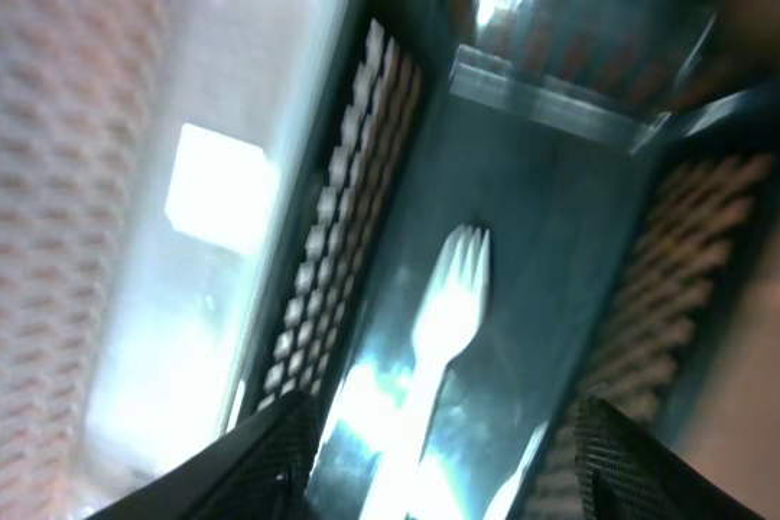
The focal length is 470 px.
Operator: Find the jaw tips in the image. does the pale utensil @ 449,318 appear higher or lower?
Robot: higher
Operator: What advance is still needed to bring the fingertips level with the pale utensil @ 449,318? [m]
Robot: 0.103 m
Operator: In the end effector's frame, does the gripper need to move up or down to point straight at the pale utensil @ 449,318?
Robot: down
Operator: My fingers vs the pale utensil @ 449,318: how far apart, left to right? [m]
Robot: 0.002 m to the right
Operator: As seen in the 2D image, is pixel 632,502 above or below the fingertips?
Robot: below
